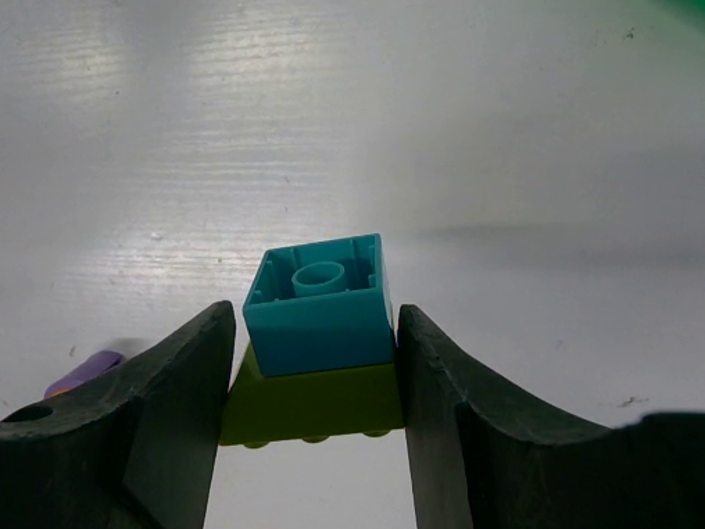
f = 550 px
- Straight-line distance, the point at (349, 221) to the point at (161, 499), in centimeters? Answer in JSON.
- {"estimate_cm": 17.1}
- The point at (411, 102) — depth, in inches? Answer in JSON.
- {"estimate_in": 9.0}
